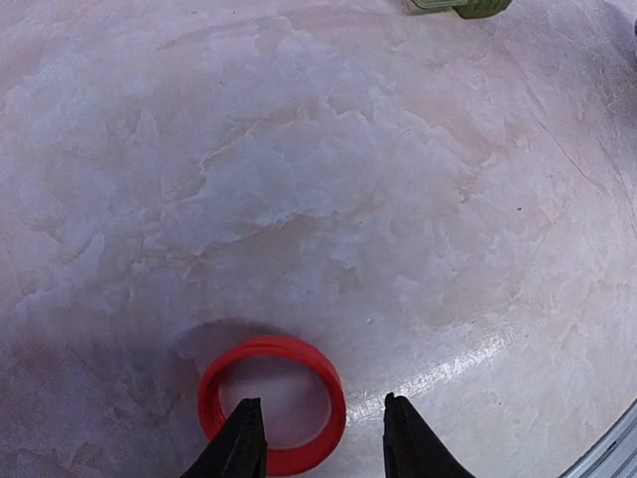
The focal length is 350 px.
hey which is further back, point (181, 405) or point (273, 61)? point (273, 61)
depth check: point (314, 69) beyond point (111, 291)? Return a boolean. True
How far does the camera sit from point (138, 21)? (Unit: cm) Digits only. 14.9
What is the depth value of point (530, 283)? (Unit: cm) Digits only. 15.6
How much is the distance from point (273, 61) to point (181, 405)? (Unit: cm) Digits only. 16.0
